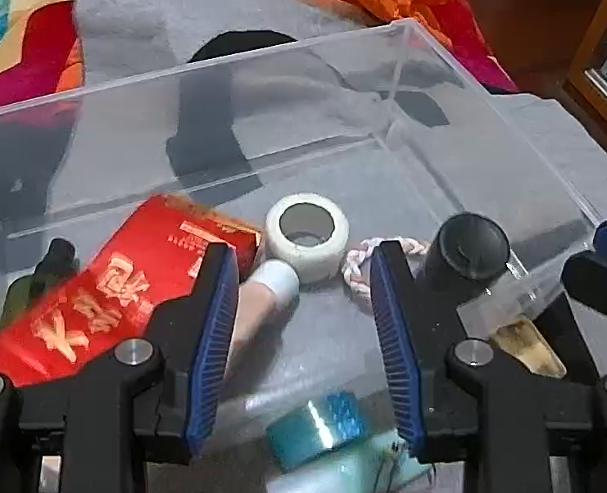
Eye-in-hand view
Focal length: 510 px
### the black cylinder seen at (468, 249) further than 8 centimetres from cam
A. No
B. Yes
B

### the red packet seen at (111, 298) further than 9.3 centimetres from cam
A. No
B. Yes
B

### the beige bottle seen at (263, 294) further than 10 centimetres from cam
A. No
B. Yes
B

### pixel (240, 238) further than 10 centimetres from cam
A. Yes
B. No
A

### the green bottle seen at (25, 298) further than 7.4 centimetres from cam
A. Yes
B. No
A

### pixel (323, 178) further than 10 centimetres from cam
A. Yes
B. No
A

